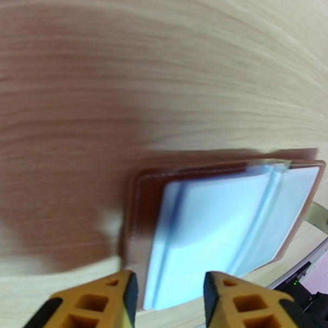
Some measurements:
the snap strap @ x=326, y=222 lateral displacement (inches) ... right 5.7
